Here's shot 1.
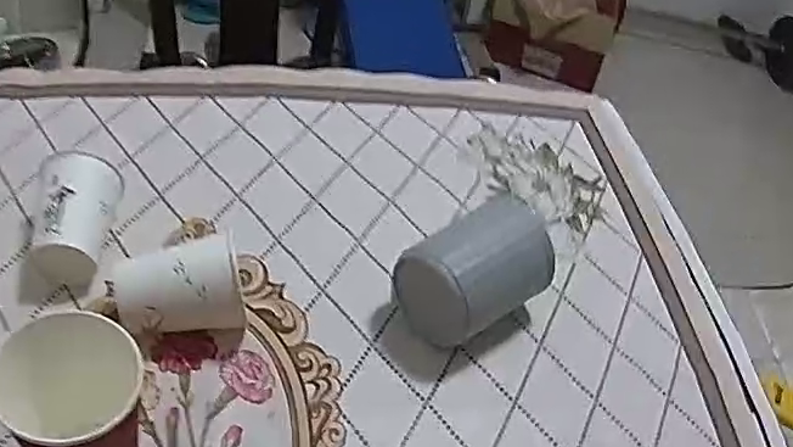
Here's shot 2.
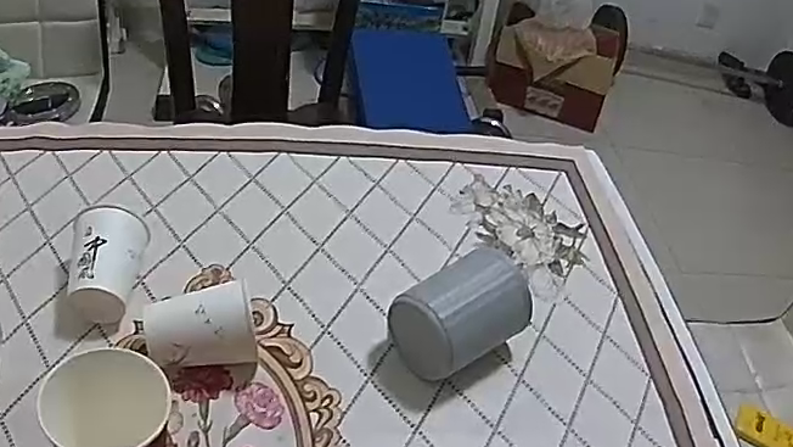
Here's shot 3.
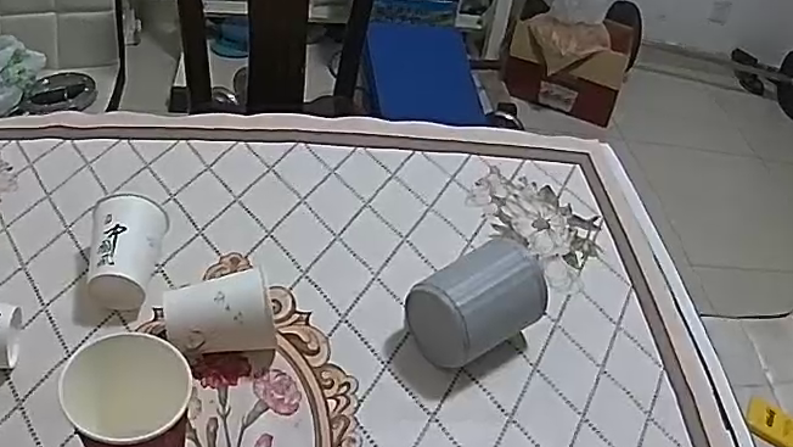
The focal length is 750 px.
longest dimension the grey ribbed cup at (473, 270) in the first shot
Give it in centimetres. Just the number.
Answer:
12.9
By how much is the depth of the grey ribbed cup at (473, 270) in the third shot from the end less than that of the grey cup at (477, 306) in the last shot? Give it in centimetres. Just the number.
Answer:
7.7
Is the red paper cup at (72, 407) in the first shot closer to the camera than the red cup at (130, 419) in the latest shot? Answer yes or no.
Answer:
yes
